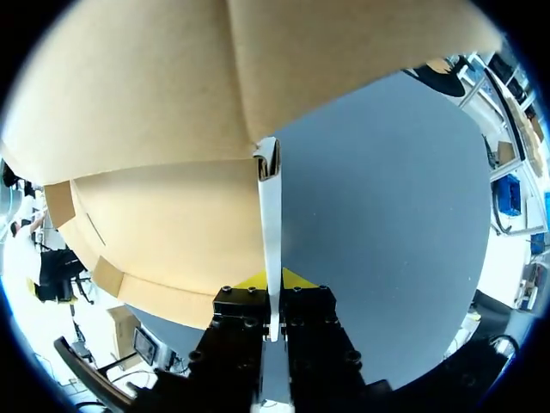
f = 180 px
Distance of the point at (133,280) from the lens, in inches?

Close to 5.7 inches.

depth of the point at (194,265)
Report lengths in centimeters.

The camera is 12.5 centimeters from the point at (194,265).

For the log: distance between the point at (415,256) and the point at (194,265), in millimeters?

Somewhere around 260 millimeters.

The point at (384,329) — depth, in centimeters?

Looks like 17.4 centimeters.

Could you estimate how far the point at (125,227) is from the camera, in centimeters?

Its depth is about 11.1 centimeters.

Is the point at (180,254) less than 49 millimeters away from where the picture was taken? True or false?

false

